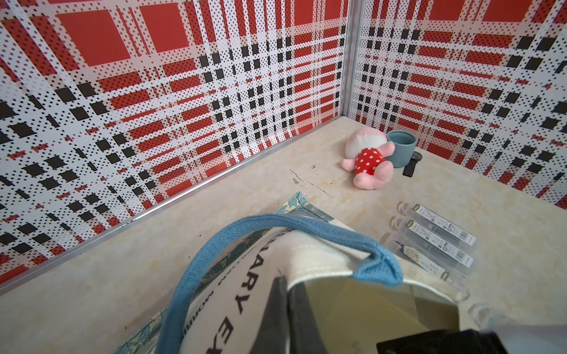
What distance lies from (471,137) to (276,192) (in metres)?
0.560

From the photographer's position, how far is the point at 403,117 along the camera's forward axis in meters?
0.678

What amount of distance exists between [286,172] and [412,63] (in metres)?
0.482

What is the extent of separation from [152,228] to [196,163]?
0.191 metres

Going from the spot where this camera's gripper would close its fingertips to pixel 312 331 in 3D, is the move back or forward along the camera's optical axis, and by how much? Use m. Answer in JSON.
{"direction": "back", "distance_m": 0.034}

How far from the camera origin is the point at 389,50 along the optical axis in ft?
2.044

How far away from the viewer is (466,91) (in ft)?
1.709

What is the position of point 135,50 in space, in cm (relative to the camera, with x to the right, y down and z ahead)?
(-28.9, -22.6, 38.3)

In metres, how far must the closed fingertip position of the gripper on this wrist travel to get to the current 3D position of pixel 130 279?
0.446

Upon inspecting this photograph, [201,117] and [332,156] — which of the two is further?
[332,156]

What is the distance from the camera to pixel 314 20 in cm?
58.2

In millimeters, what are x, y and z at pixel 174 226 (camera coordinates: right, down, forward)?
(-267, 115, 475)

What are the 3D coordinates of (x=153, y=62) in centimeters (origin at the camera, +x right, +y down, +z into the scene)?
(-27.3, -21.7, 40.9)

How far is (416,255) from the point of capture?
37.2 centimetres

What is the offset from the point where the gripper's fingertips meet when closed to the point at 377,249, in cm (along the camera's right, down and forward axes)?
(4.7, -1.5, 0.7)

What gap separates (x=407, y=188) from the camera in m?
0.505

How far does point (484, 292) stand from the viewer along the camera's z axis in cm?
32.8

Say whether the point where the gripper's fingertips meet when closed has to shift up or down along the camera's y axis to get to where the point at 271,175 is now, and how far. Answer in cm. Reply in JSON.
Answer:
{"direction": "up", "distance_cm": 4.9}

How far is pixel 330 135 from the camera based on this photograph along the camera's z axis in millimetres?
714

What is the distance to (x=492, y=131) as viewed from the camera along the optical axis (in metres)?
0.513

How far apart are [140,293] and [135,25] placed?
1.521ft

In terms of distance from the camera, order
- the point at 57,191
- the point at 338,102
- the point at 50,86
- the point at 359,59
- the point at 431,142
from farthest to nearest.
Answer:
1. the point at 338,102
2. the point at 359,59
3. the point at 431,142
4. the point at 57,191
5. the point at 50,86

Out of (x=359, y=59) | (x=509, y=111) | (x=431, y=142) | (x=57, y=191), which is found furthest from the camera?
(x=359, y=59)

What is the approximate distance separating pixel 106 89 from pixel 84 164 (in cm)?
16.0

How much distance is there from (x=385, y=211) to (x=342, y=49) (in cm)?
55.4

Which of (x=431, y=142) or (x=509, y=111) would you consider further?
(x=431, y=142)

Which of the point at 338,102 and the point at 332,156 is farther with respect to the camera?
the point at 338,102
